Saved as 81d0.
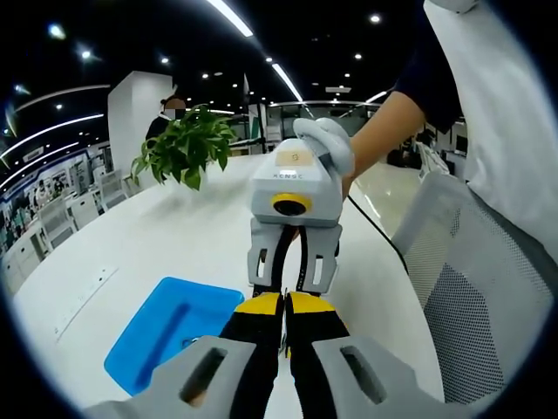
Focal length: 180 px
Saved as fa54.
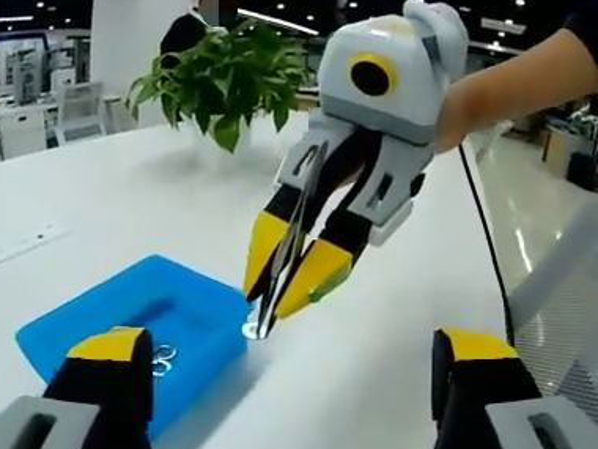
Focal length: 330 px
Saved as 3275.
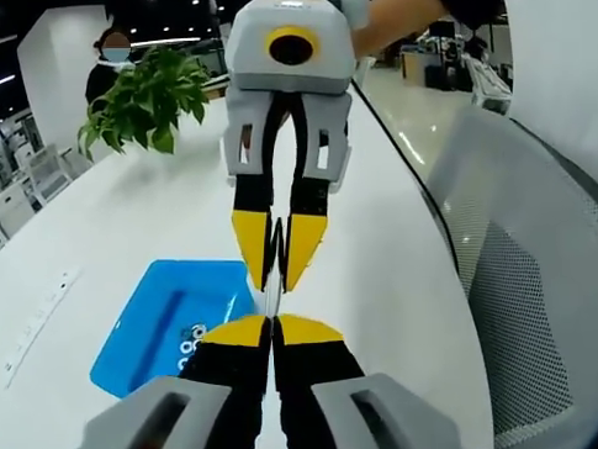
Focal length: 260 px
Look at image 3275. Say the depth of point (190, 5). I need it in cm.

323.7 cm

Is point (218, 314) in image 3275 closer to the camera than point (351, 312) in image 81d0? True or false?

False

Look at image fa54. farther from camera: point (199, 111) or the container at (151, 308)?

Point (199, 111)

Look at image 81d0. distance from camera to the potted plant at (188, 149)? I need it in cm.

48.7 cm

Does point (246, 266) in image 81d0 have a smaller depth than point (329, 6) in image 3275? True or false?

False

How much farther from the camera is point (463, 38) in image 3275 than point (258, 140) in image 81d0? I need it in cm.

147.2 cm

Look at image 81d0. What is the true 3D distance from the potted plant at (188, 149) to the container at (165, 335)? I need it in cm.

49.4 cm

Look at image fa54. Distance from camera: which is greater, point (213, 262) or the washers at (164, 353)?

Point (213, 262)

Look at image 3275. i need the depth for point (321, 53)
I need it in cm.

11.4 cm

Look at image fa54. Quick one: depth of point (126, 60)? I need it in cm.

270.1 cm

